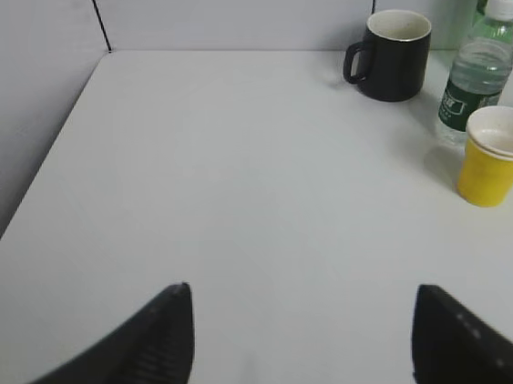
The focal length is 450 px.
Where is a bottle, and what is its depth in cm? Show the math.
Location: (480, 71)
Edges: (456, 56), (507, 78)
Apparent span = √((507 - 456)² + (78 - 56)²) = 56 px
True span ≈ 5.7 cm
Depth = focal length · true span / apparent span = 450 · 5.7 / 56 = 45.8 cm
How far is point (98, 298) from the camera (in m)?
0.39
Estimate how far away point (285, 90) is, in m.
0.61
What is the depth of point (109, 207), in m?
0.46
